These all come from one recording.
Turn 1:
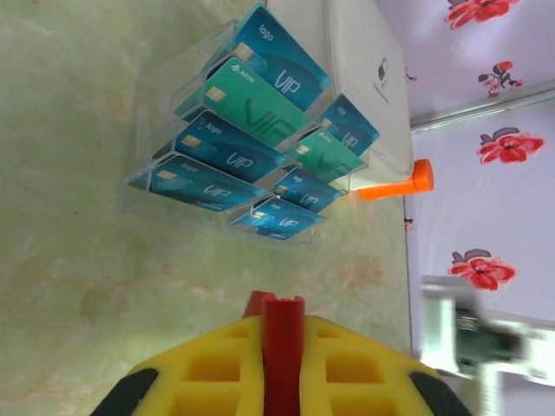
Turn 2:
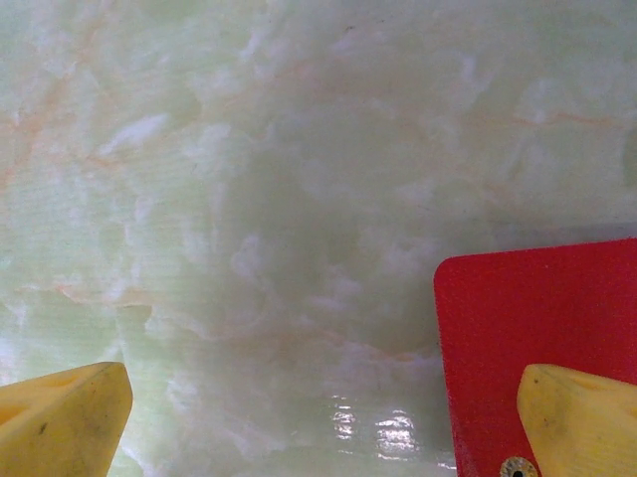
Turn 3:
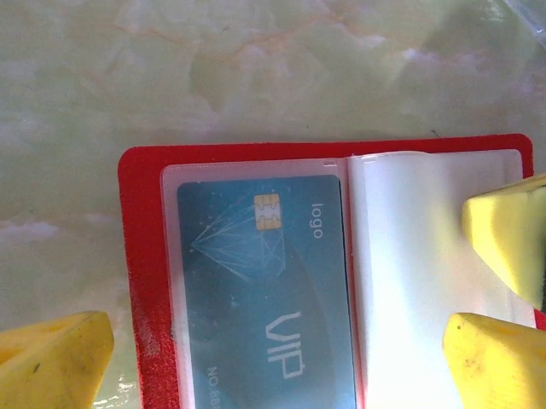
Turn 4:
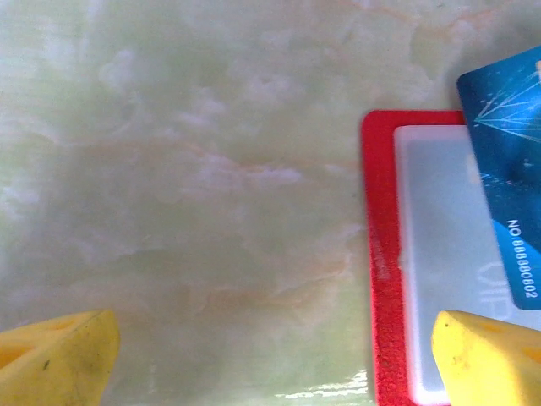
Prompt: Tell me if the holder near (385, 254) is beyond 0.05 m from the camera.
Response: yes

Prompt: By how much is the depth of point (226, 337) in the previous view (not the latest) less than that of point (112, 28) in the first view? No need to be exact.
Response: 0.14 m

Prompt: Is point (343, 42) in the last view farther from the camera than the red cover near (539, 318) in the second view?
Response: yes

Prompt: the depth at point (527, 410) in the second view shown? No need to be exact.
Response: 0.09 m

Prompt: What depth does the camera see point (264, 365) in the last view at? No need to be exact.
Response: 0.11 m

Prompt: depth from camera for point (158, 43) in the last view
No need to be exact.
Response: 0.11 m

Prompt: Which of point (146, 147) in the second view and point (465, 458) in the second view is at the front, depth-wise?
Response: point (465, 458) in the second view

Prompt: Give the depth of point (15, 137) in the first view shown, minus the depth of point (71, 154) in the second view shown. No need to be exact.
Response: 0.04 m

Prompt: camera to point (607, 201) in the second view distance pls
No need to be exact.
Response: 0.10 m

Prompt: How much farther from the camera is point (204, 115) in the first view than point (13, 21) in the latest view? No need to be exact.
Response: 0.09 m

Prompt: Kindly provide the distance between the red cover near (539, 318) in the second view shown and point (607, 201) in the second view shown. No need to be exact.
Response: 0.03 m

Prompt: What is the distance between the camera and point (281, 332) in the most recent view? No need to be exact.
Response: 0.11 m

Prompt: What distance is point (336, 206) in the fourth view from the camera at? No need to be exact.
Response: 0.12 m

